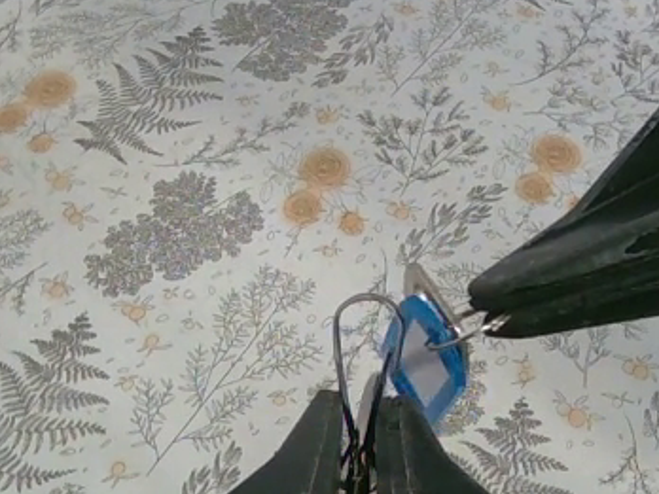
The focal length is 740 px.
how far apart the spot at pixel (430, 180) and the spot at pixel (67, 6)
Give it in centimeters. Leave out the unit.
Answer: 36.2
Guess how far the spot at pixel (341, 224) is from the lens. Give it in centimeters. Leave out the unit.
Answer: 54.6
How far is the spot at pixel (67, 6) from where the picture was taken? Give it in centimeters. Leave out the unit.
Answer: 67.9
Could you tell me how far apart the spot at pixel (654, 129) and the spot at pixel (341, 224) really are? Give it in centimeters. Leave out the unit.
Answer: 40.3
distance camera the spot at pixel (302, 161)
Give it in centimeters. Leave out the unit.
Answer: 57.9
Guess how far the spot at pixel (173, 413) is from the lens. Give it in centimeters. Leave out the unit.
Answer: 46.8
